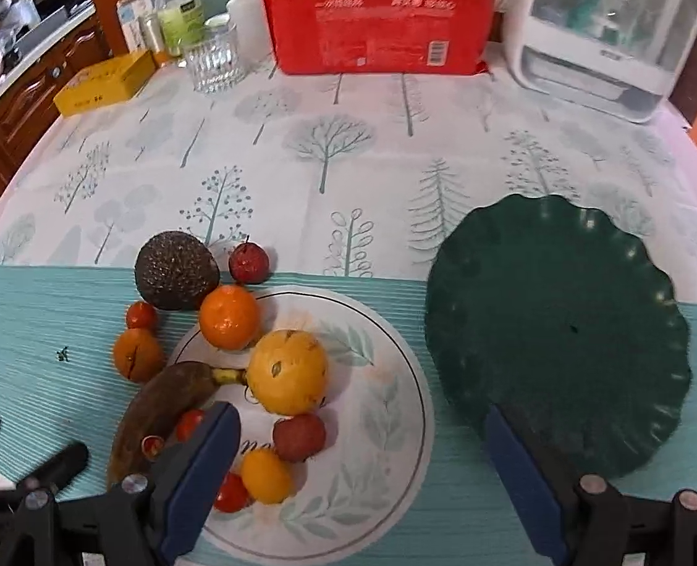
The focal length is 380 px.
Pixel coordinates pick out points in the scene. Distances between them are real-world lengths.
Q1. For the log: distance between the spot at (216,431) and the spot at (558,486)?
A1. approx. 9.1 centimetres

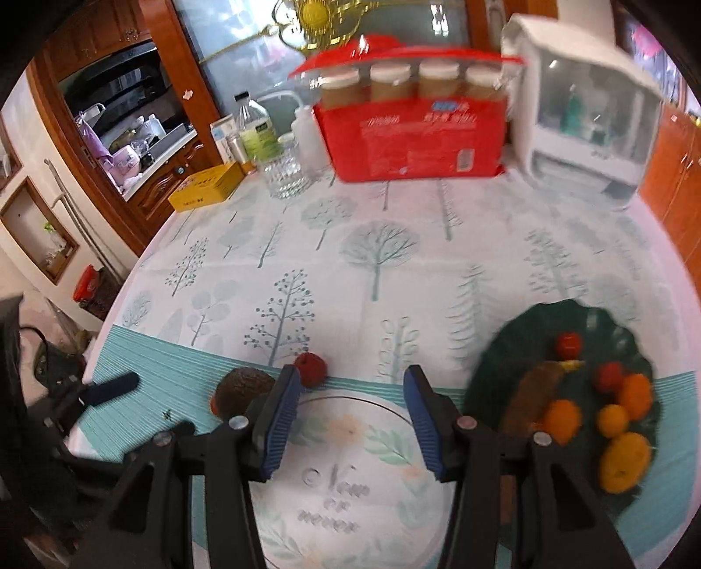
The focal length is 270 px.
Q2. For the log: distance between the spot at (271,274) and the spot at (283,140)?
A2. approx. 33.1 centimetres

